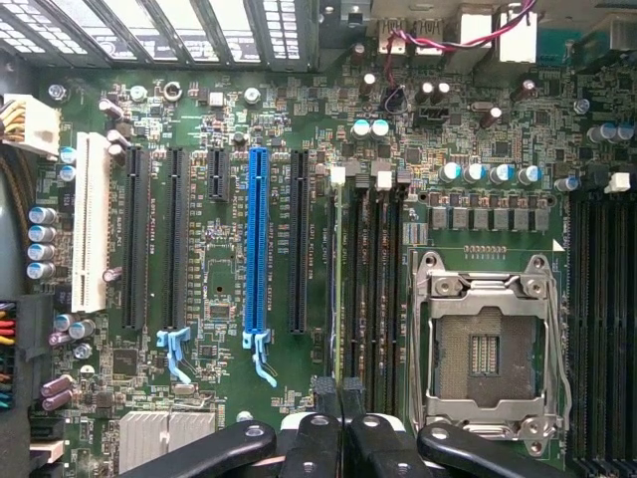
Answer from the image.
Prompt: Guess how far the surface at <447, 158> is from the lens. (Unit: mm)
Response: Approximately 202 mm.

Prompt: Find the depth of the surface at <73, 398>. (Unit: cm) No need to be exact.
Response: About 20 cm from the camera.

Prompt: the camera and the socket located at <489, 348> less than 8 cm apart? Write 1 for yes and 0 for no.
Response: 0

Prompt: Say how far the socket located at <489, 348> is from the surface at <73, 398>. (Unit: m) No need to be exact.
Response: Around 0.21 m, point to point.

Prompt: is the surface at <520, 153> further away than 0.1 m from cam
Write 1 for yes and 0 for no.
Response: 1

